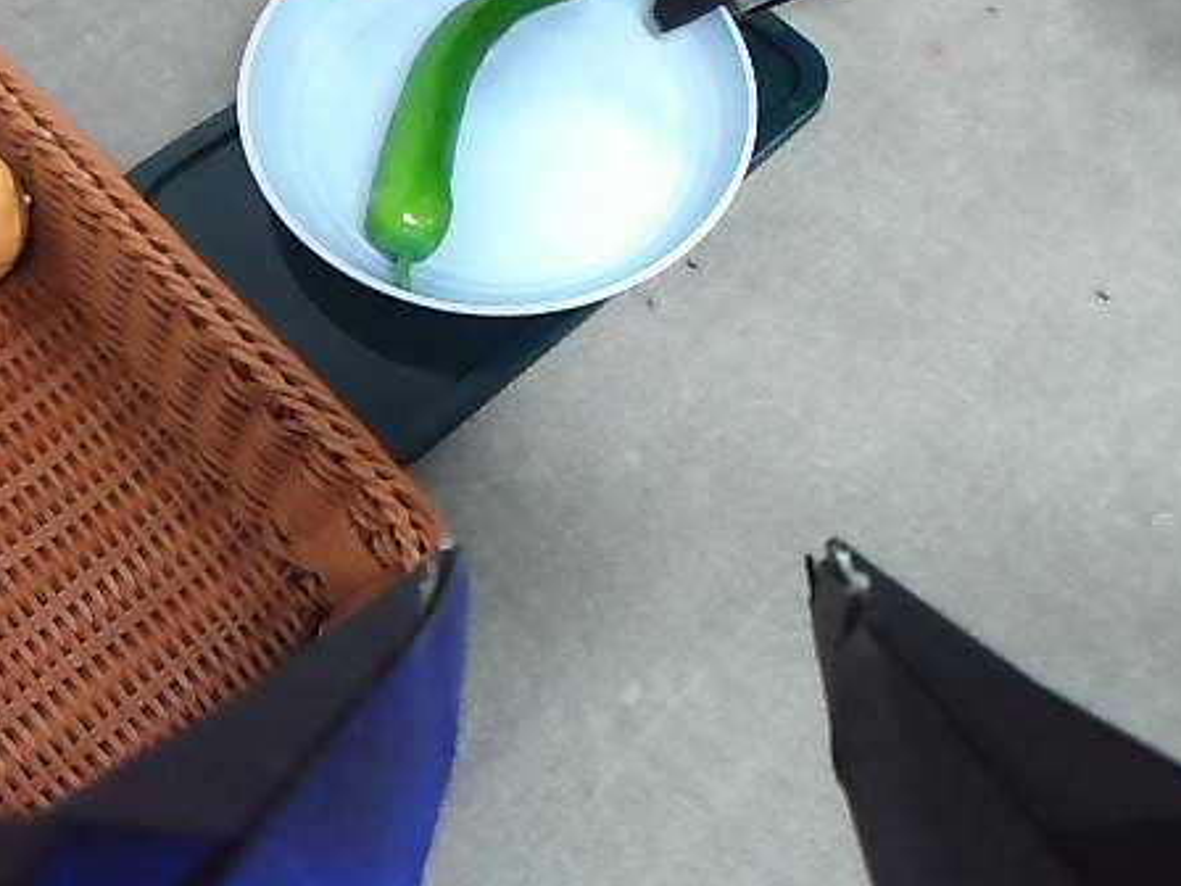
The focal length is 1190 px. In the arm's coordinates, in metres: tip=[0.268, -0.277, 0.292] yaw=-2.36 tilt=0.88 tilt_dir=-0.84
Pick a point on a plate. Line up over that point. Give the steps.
Plate: at (599, 167)
Spot straight below the gripper: (600, 877)
Offset right in the image ≈ -0.003 m
Offset up in the image ≈ 0.264 m
Image right, in the arm's axes = (cos(yaw), sin(yaw)) = (cos(-2.36), sin(-2.36)) = (-0.710, -0.704)
Image up, in the arm's axes = (-sin(yaw), cos(yaw)) = (0.704, -0.710)
Move = offset right × image right + offset up × image up = -0.003 × (-0.710, -0.704) + 0.264 × (0.704, -0.710) = (0.188, -0.185) m
New position = tip + move = (0.268, -0.277) + (0.188, -0.185) = (0.456, -0.462) m
Distance to move = √(0.188² + (-0.185)²) = 0.264 m
Lined up already (within 0.02 m)? 0.264 ≥ 0.02, so no
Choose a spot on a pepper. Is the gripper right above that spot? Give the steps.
Pepper: at (438, 112)
Spot straight below the gripper: (600, 877)
Offset right in the image ≈ -0.065 m
Offset up in the image ≈ 0.261 m
Image right, in the arm's axes = (cos(yaw), sin(yaw)) = (cos(-2.36), sin(-2.36)) = (-0.710, -0.704)
Image up, in the arm's axes = (-sin(yaw), cos(yaw)) = (0.704, -0.710)
Move = offset right × image right + offset up × image up = -0.065 × (-0.710, -0.704) + 0.261 × (0.704, -0.710) = (0.230, -0.140) m
New position = tip + move = (0.268, -0.277) + (0.230, -0.140) = (0.498, -0.417) m
Distance to move = √(0.230² + (-0.140)²) = 0.269 m
Lined up (within 0.02 m)? 0.269 ≥ 0.02, so no
